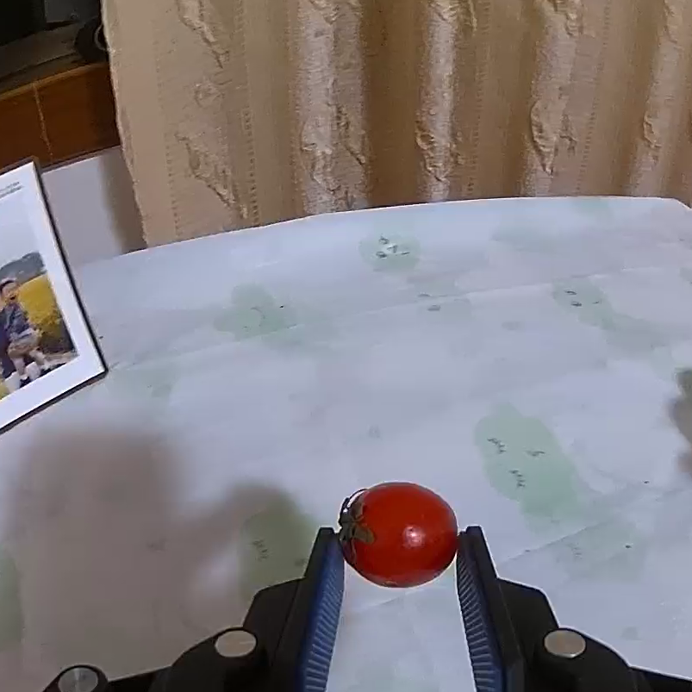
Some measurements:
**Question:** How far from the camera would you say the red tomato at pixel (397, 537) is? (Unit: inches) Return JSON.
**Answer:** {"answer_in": 4.6}

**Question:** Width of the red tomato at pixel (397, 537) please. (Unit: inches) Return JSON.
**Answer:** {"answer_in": 1.1}

